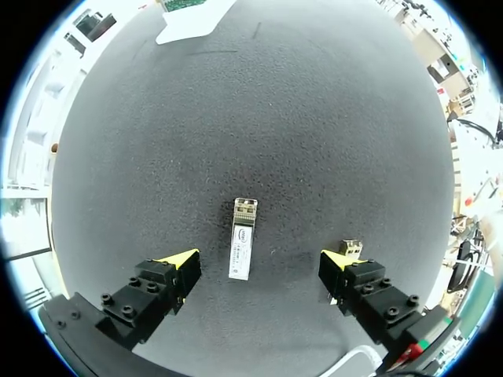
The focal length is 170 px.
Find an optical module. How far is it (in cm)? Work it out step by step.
Position in the image: (242, 250)
Endpoints: (231, 237), (252, 240)
Size in the image = √((252 − 231)² + (240 − 237)²) = 21 px
Real size ≈ 1.3 cm
Depth = focal length × real size / size in the image = 170 × 1.3 / 21 = 10.5 cm
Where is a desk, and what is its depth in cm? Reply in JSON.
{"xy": [314, 118], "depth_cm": 11.3}
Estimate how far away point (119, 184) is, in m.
0.109
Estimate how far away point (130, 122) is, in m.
0.111
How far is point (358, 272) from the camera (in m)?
0.062
